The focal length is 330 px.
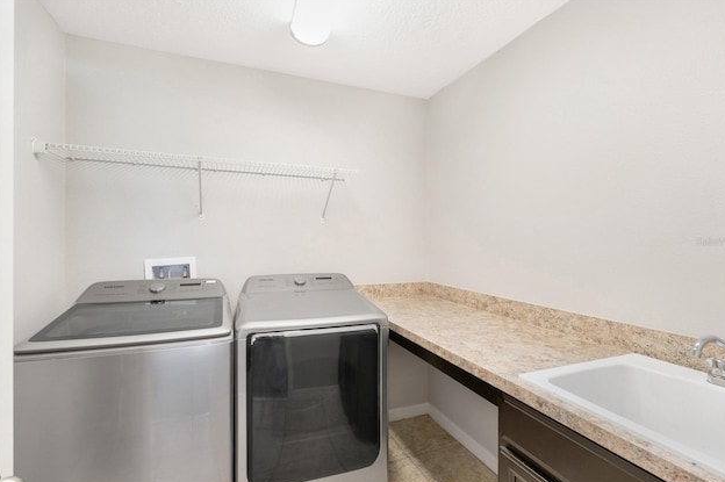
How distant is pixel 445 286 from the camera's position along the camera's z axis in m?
2.39

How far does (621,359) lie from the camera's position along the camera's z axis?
119 centimetres

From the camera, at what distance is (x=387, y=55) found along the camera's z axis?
201 cm

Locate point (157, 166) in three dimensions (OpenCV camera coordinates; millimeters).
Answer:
(-1236, -448, 1976)

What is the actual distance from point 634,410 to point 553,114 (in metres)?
1.32

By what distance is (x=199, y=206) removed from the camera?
2047 mm

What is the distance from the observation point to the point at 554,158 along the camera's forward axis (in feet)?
5.27

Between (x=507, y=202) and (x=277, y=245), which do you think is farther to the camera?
(x=277, y=245)

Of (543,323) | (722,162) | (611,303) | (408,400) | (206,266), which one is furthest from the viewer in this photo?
(408,400)

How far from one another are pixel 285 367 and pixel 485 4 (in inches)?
76.5

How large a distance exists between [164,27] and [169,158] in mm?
694

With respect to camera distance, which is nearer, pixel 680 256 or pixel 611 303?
pixel 680 256

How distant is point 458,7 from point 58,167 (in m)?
2.22

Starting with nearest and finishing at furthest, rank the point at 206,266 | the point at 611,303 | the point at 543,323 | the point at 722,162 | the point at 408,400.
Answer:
the point at 722,162
the point at 611,303
the point at 543,323
the point at 206,266
the point at 408,400

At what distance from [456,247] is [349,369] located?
1.19m

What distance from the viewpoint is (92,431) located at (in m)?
1.20

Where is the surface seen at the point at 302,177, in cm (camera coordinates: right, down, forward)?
(-42, -45, 228)

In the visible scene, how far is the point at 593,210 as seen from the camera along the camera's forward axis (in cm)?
143

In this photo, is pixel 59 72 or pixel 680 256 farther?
pixel 59 72

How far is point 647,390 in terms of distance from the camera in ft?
3.55

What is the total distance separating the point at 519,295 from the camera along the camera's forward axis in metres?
1.79

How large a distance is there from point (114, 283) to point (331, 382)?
50.9 inches

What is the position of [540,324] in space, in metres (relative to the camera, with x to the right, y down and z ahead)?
(0.91, 0.43, 1.65)
